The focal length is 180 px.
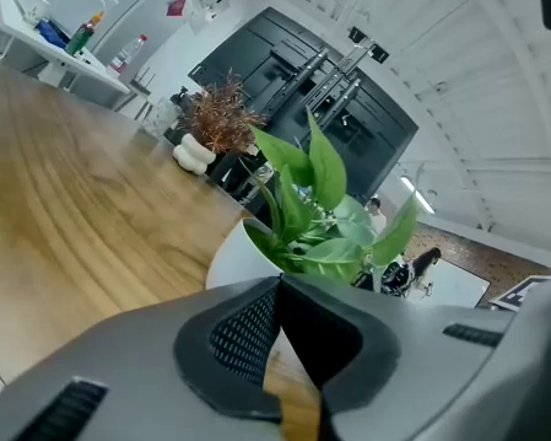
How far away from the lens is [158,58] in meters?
1.276

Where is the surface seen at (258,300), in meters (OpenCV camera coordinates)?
(-0.008, 0.039, 0.088)

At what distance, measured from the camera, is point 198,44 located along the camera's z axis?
4.667 feet

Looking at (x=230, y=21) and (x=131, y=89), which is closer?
(x=131, y=89)

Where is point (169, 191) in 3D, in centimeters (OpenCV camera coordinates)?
(-19.0, -4.8, 30.5)

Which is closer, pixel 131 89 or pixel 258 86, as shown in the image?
pixel 258 86

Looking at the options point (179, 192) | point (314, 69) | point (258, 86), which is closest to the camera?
point (179, 192)

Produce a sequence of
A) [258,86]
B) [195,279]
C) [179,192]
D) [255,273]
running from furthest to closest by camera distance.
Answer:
1. [258,86]
2. [179,192]
3. [195,279]
4. [255,273]

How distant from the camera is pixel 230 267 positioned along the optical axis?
16.6 cm

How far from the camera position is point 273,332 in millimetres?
101

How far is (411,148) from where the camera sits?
2712mm

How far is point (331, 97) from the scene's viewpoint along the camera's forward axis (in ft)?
2.342

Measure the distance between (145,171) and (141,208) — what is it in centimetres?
11.6

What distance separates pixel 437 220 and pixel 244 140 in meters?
4.824

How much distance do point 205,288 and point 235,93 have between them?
45.2cm

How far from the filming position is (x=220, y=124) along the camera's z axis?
41.7 centimetres

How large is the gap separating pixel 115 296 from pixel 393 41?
8.873 feet

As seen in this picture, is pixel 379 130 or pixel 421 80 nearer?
pixel 379 130

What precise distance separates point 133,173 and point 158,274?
18.7 cm

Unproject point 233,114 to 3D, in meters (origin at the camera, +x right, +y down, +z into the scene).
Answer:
(-0.108, -0.266, 0.416)

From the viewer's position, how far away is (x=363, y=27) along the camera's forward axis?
4.295ft

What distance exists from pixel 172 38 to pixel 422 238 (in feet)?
17.978

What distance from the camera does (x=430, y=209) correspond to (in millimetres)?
3427
